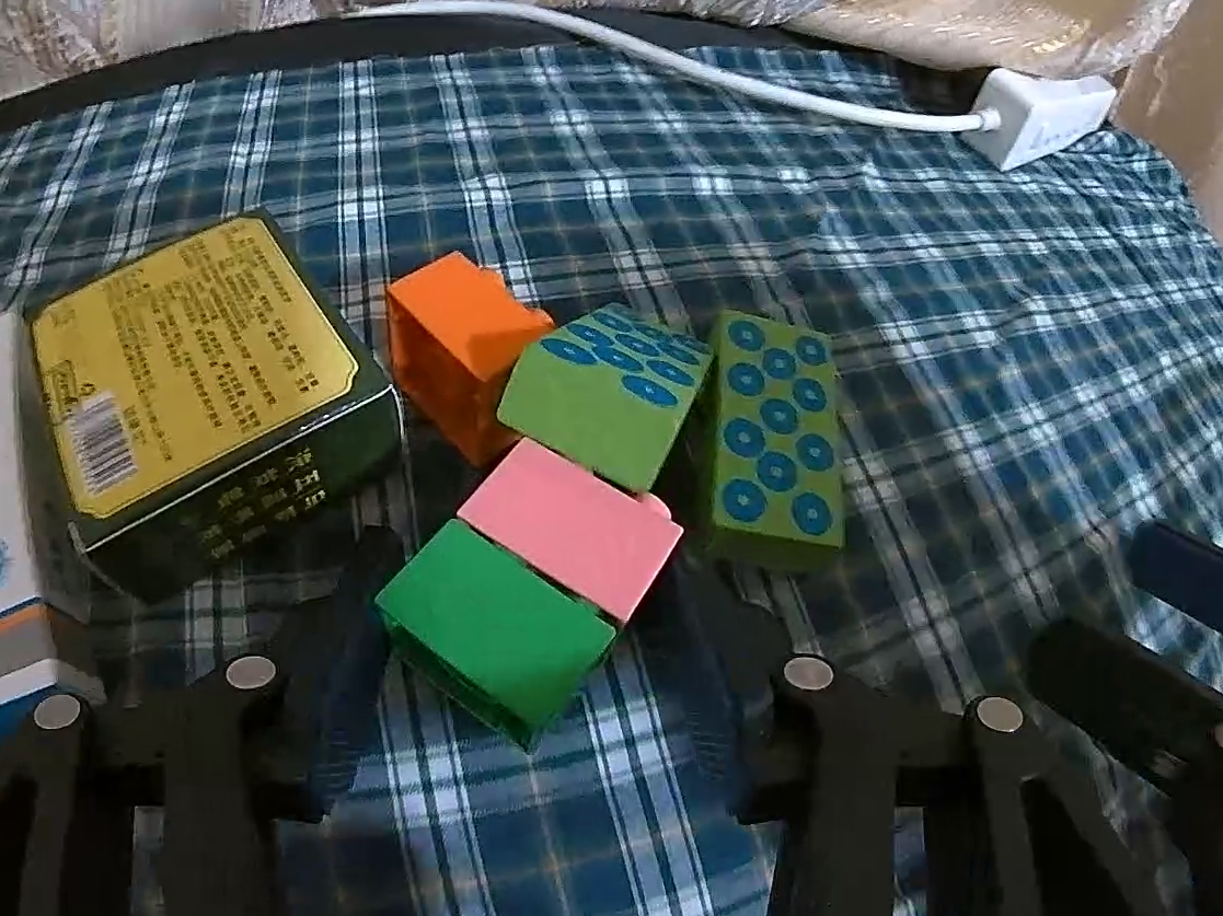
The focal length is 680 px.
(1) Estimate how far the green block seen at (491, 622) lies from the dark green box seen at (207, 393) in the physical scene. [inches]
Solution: It's about 3 in.
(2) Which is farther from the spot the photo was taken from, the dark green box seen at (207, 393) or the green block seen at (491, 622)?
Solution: It would be the dark green box.
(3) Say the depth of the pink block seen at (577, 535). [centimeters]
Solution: I'd say 10 cm.
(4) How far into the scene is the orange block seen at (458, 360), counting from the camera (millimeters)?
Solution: Maybe 127 mm.
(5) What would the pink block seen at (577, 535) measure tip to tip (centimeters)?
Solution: Approximately 3 cm.
